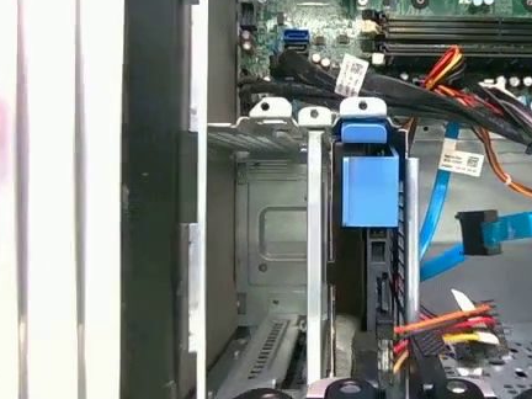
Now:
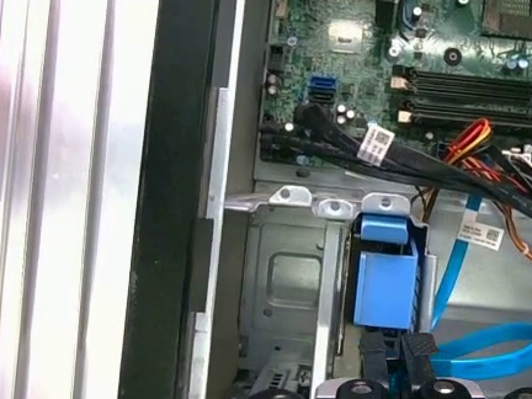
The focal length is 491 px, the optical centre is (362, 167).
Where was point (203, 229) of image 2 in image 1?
[188, 144]
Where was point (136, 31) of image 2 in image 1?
[106, 4]
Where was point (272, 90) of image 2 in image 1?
[247, 46]
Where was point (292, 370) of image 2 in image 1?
[292, 319]
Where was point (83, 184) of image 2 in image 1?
[67, 159]
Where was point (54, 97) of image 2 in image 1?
[30, 77]
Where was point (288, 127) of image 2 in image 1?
[266, 79]
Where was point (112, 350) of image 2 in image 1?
[112, 321]
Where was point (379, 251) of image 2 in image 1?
[361, 155]
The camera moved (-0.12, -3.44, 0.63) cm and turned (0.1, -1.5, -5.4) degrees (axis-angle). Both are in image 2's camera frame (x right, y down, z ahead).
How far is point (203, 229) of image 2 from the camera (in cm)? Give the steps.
Match in image 1: (188, 144)
Lens distortion: small
Corrected for the turn = (188, 144) rotated by (-0.1, 1.5, 5.4) degrees = (205, 130)
Disparity in y = 130 - 229 = -99 px
Pixels from centre = 130 - 167 = -37 px
Depth = (focal length × move down - pixels from centre × move ahead) / disparity = (491 × (-3.44) - (-37) × 0.63) / (-99) = (-1689.04 - (-23.31)) / (-99) = -1665.73 / (-99) = 16.8 cm
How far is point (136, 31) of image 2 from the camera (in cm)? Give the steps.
Match in image 1: (106, 4)
Lens distortion: small
Corrected for the turn = (106, 4) rotated by (-0.1, 1.5, 5.4) degrees = (138, -15)
Disparity in y = -15 - 31 = -46 px
Pixels from centre = -15 - 167 = -182 px
Depth = (focal length × move down - pixels from centre × move ahead) / disparity = (491 × (-3.44) - (-182) × 0.63) / (-46) = (-1689.04 - (-114.66)) / (-46) = -1574.38 / (-46) = 34.2 cm
